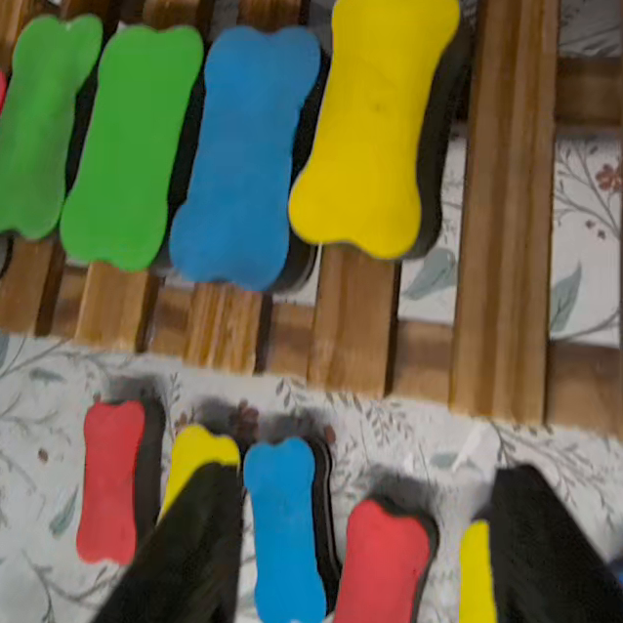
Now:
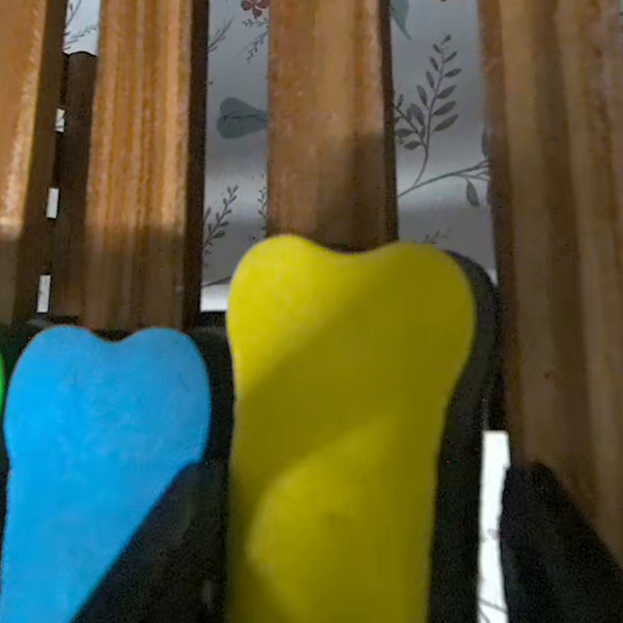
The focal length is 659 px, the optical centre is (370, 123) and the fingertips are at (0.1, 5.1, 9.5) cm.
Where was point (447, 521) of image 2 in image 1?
[434, 107]
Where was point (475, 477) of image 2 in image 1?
[451, 108]
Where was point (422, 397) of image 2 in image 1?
[429, 48]
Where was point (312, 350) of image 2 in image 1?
[374, 32]
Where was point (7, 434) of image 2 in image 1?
[205, 77]
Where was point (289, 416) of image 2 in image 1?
[358, 62]
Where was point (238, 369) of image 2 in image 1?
[338, 38]
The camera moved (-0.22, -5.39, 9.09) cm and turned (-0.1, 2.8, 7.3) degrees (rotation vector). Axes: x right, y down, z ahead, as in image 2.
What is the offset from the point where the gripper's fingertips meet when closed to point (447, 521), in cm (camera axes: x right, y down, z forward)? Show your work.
Match in image 1: (434, 107)
Lens distortion: small
Corrected for the turn = (434, 107) rotated by (0.1, -2.8, -7.3) degrees = (399, 100)
Disparity in y = 100 - 521 = -421 px
Pixels from centre = 100 - 123 = -23 px
Depth = (focal length · move down - pixels from centre · move ahead) / disparity = (659 · (-5.39) - (-23) · 9.09) / (-421) = (-3552.01 - (-209.07)) / (-421) = -3342.94 / (-421) = 7.9 cm
Right of the camera ≈ 0.9 cm
Down from the camera ≈ 4.5 cm
Offset = (right, down, depth) - fingertips = (0.9, 4.5, 7.9) - (0.1, 5.1, 9.5) = (0.8, -0.6, -1.6) cm
Between the fingers? maybe
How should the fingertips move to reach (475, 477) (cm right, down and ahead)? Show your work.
Match in image 1: (451, 108)
Lens distortion: small
Corrected for the turn = (451, 108) rotated by (0.1, -2.8, -7.3) degrees = (416, 99)
Disparity in y = 99 - 477 = -378 px
Pixels from centre = 99 - 123 = -24 px
Depth = (focal length · move down - pixels from centre · move ahead) / disparity = (659 · (-5.39) - (-24) · 9.09) / (-378) = (-3552.01 - (-218.16)) / (-378) = -3333.85 / (-378) = 8.8 cm
Right of the camera ≈ 1.4 cm
Down from the camera ≈ 4.4 cm
Offset = (right, down, depth) - fingertips = (1.4, 4.4, 8.8) - (0.1, 5.1, 9.5) = (1.3, -0.7, -0.7) cm
Between the fingers? yes
